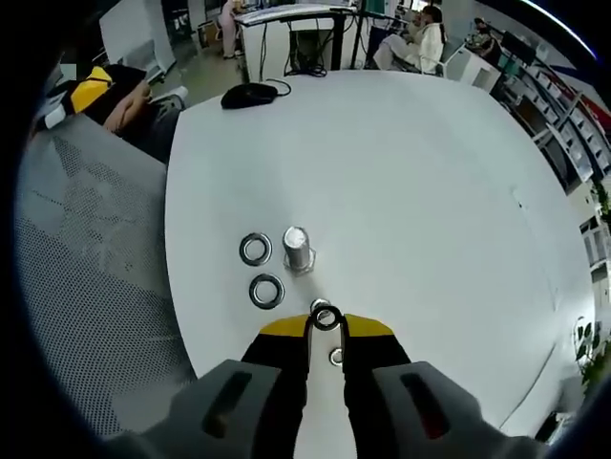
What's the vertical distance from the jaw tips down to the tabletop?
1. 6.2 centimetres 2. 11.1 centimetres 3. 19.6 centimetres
1. 6.2 centimetres
